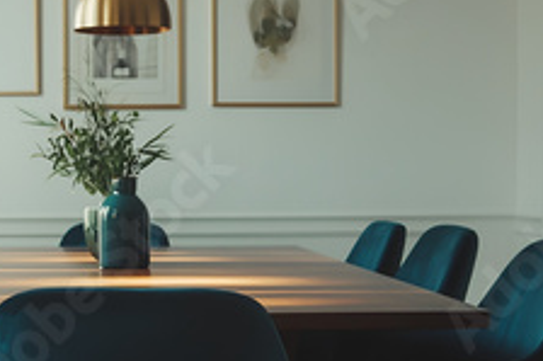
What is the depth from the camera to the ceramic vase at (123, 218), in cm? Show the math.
Edges: (125, 176), (125, 271)
Actual size across the view ≈ 27.3 cm
Size in the image = 271 − 176 = 95 px
Focal length ≈ 1060 px
Depth = focal length × actual size / size in the image = 1060 × 27.3 / 95 = 304.6 cm
